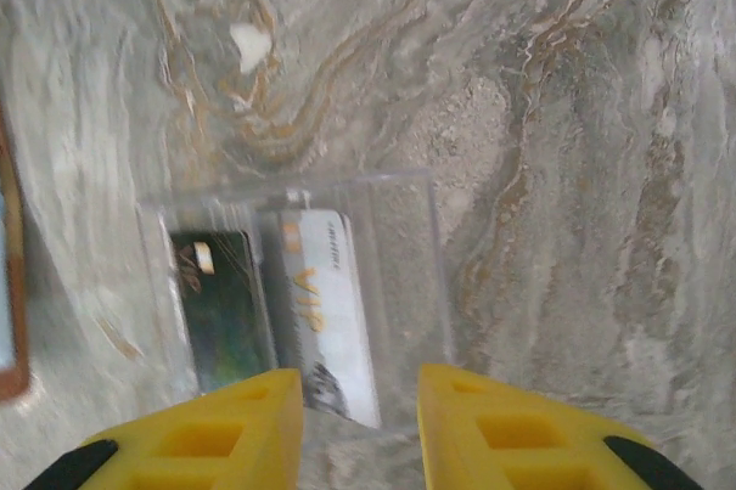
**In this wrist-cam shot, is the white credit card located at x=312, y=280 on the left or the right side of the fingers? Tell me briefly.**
My answer: left.

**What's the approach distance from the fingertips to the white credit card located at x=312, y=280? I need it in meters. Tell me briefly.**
Roughly 0.084 metres ahead of the tips.

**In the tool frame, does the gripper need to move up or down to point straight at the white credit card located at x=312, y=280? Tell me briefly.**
Move down.

